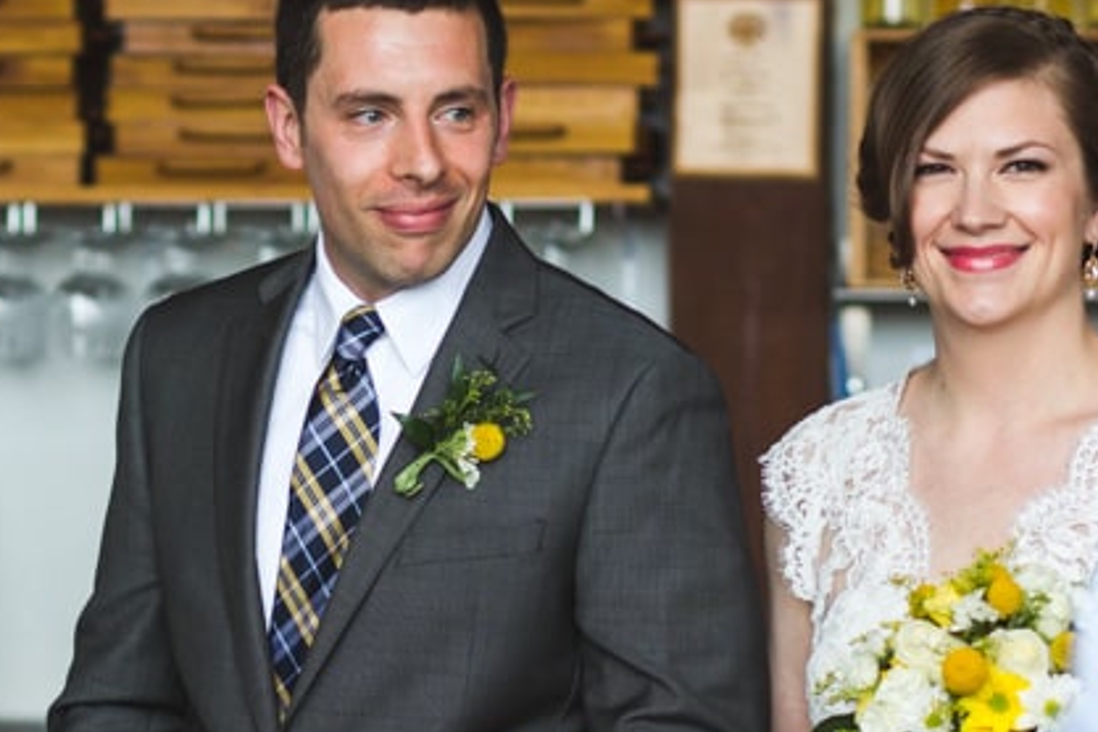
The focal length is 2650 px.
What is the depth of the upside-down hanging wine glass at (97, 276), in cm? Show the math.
Edge pixels: (109, 209), (96, 365)
Actual span ≈ 27.2 cm
Span in the image = √((109 - 96)² + (365 - 209)²) = 157 px
Depth = focal length · actual span / span in the image = 2650 · 27.2 / 157 = 459.1 cm
